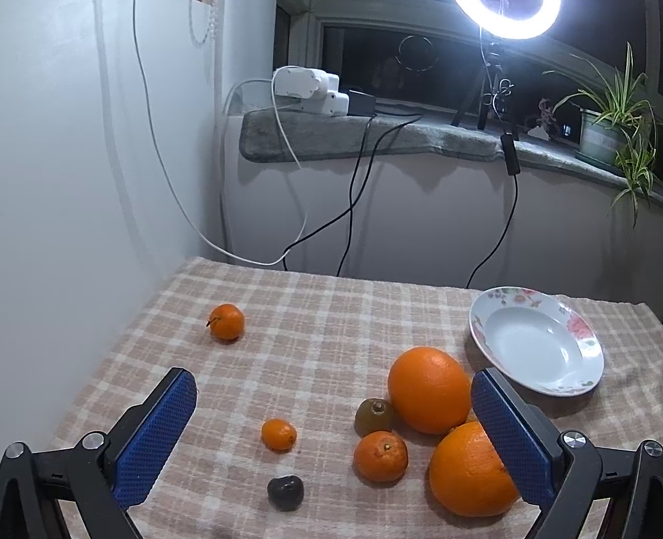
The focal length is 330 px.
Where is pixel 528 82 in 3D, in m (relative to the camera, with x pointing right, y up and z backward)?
(0.776, 0.744, -0.970)

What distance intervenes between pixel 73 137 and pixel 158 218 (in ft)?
0.593

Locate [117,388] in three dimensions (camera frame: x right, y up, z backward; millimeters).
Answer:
(-207, -113, -252)

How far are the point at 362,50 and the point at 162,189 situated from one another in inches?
41.58

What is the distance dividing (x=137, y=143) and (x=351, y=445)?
0.377m

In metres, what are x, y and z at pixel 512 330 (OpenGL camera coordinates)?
(0.219, -0.072, -0.349)

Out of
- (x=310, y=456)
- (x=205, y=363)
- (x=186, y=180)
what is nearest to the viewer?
(x=310, y=456)

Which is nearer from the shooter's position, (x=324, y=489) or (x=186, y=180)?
(x=324, y=489)

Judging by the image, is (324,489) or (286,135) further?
(286,135)

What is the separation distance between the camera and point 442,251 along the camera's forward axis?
578mm

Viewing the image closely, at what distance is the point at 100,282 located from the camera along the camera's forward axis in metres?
0.276

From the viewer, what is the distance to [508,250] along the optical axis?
56.0cm

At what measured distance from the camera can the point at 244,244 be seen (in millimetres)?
617

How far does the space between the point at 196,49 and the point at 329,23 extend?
0.872 m

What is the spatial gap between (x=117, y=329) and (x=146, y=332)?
0.120ft

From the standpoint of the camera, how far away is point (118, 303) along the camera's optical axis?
1.013 feet

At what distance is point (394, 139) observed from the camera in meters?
0.482

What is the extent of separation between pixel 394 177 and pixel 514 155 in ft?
0.673

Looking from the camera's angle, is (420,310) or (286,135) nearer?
(420,310)

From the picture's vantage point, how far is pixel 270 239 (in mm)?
606

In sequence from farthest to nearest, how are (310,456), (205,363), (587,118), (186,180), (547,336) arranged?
(587,118) > (186,180) > (547,336) > (205,363) > (310,456)

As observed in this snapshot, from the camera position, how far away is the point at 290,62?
3.323 feet

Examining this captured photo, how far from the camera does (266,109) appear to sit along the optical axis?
19.49 inches
